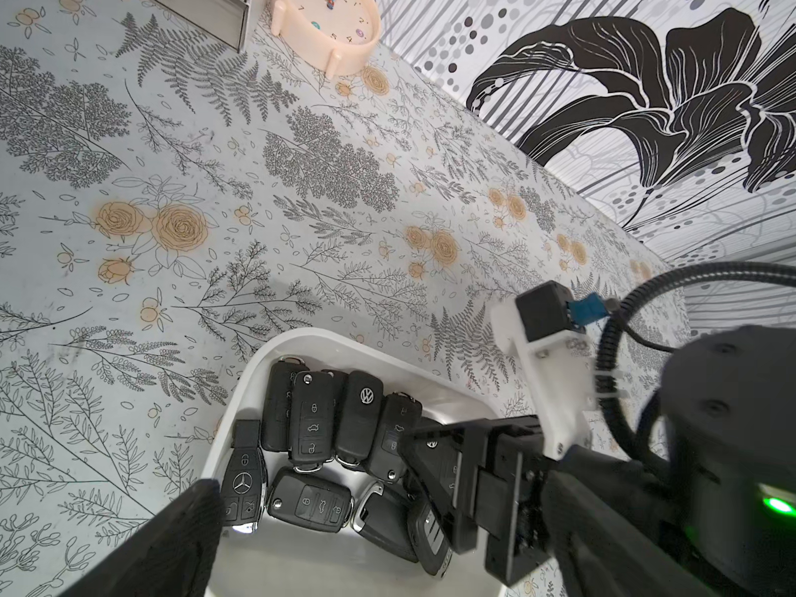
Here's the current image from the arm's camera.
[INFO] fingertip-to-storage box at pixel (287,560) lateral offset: 0.069m left
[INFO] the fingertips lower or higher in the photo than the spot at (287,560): Higher
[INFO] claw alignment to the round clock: 0.053m left, 0.170m up
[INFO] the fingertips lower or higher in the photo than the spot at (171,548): Higher
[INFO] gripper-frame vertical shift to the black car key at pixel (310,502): 0.159m down
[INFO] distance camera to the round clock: 0.377m
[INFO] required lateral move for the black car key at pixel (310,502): Left
